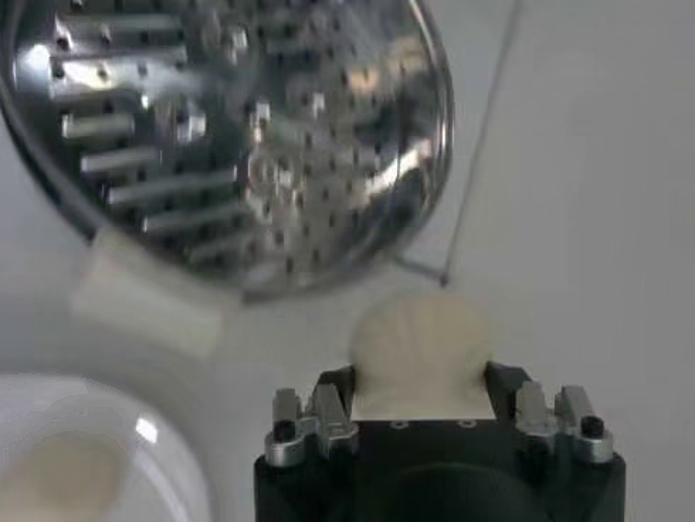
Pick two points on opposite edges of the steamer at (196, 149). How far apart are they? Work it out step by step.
Physical size ≈ 28.8 cm
Endpoints: (19, 149), (451, 149)
Apparent size = 451 - 19 = 432 px
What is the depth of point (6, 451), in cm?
36.4
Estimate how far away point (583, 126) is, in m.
0.562
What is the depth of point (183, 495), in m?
0.419
